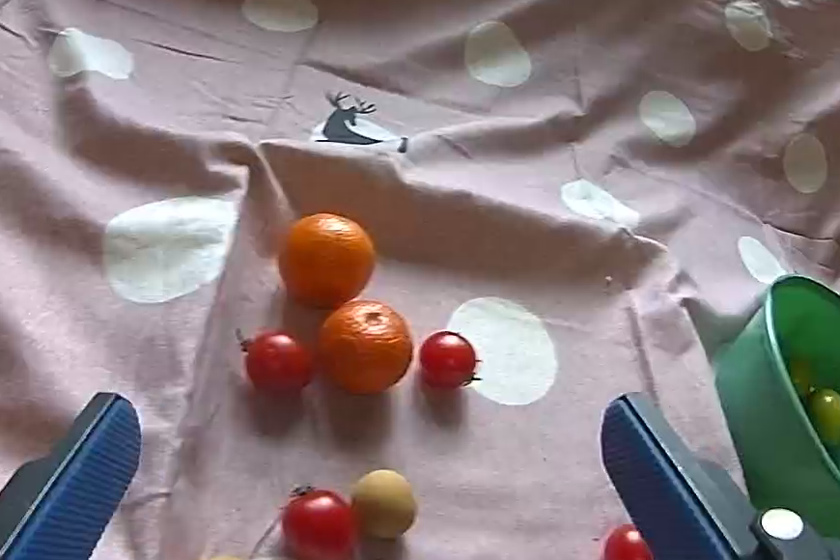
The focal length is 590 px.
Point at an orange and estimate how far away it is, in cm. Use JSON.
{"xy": [362, 347], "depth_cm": 25.1}
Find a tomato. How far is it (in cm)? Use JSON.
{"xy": [319, 521], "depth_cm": 19.9}
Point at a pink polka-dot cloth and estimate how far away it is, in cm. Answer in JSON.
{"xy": [255, 7], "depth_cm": 48.9}
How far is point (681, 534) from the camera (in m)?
0.07
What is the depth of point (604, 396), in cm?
30.8
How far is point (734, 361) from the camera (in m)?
0.31
